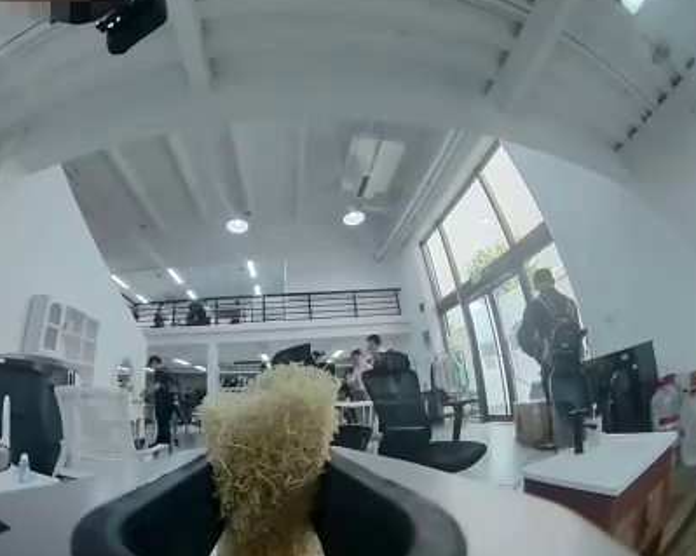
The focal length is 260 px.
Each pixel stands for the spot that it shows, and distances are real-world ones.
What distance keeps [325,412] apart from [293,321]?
6068mm

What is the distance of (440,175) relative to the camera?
5.001 m

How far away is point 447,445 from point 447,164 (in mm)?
4658

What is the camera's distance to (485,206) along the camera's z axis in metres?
4.729

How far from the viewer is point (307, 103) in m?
1.389

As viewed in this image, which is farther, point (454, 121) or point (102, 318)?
point (102, 318)

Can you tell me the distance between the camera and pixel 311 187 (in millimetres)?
5289

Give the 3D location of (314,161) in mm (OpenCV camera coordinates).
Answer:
(-536, -2169, 4788)

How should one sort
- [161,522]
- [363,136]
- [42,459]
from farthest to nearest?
[363,136]
[42,459]
[161,522]

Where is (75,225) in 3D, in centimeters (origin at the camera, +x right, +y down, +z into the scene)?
(-336.0, -83.6, 225.2)

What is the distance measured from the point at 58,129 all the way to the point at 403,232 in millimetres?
6174

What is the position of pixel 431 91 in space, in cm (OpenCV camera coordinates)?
(58.3, -118.8, 159.7)

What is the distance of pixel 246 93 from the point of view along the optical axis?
125.7cm

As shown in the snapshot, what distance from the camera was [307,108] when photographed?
55.42 inches

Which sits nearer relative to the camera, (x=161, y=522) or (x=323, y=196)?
(x=161, y=522)

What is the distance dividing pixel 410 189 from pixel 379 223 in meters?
1.290

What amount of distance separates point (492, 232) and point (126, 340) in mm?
6424

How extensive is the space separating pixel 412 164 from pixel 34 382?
19.695ft

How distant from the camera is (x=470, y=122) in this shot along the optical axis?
1699mm

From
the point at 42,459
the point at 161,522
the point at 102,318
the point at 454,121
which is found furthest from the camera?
the point at 102,318

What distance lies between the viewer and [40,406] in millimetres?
671

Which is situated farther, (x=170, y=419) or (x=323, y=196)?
(x=323, y=196)

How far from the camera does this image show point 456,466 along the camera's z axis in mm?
1259
